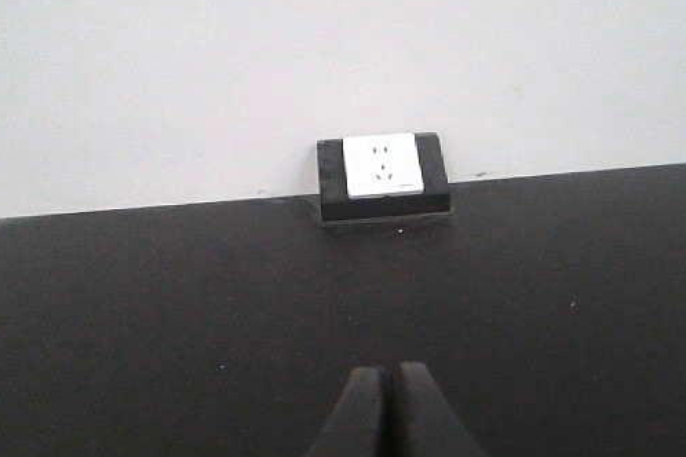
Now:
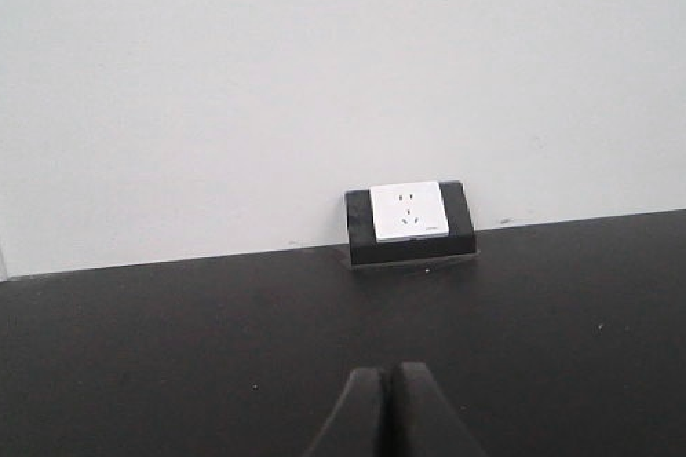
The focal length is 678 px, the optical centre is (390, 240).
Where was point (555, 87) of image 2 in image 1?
[540, 36]
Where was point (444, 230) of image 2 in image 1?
[418, 187]
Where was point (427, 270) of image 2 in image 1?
[400, 230]
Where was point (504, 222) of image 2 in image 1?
[481, 175]
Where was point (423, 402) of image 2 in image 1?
on the gripper
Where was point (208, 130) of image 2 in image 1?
[169, 71]
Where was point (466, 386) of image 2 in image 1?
[441, 369]
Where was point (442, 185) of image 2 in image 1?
[418, 137]
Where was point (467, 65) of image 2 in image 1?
[449, 9]
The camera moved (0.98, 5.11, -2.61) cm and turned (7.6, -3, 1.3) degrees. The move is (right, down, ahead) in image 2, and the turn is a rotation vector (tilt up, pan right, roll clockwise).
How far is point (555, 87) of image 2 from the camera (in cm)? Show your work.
In image 1: (540, 36)
Lens distortion: small
Corrected for the turn = (540, 36) rotated by (-7.6, 3, -1.3) degrees = (569, 125)
Disparity in y = 125 - 87 = 38 px
Pixels from centre = 125 - 240 = -115 px
Depth = (focal length × move down - pixels from centre × move ahead) / disparity = (678 × 5.11 - (-115) × (-2.61)) / 38 = (3464.58 - 300.15) / 38 = 3164.43 / 38 = 83.3 cm
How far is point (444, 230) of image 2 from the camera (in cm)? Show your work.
In image 1: (418, 187)
Lens distortion: small
Corrected for the turn = (418, 187) rotated by (-7.6, 3, -1.3) degrees = (453, 276)
Disparity in y = 276 - 230 = 46 px
Pixels from centre = 276 - 240 = 36 px
Depth = (focal length × move down - pixels from centre × move ahead) / disparity = (678 × 5.11 - 36 × (-2.61)) / 46 = (3464.58 - (-93.96)) / 46 = 3558.54 / 46 = 77.4 cm
